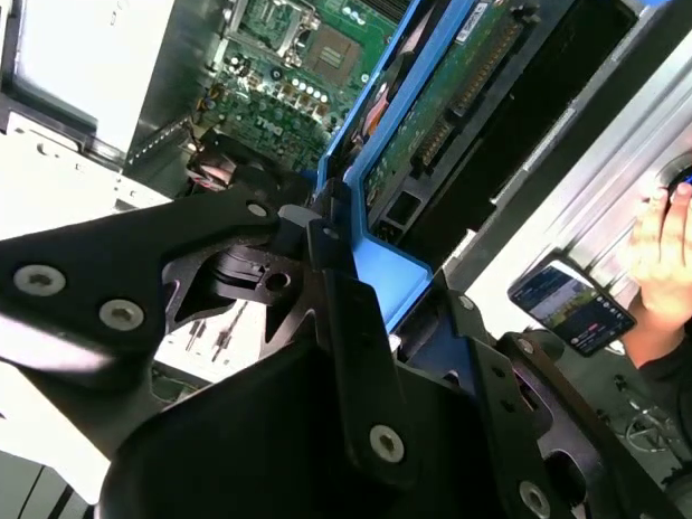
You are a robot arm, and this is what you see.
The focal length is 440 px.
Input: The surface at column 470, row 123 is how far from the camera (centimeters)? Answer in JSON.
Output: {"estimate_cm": 12.2}
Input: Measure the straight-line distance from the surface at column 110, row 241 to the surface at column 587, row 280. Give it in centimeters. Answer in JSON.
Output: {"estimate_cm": 54.7}
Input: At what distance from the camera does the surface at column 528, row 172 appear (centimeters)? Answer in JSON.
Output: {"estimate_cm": 28.8}
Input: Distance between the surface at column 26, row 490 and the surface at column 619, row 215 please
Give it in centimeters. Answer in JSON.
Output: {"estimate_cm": 148.5}
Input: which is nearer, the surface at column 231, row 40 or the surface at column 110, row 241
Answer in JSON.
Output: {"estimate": "surface at column 110, row 241"}
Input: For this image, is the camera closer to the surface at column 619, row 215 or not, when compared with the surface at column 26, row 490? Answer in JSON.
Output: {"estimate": true}
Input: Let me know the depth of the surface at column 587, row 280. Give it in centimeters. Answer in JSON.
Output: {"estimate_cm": 51.8}
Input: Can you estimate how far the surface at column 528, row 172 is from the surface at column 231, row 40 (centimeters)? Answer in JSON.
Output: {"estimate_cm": 27.6}
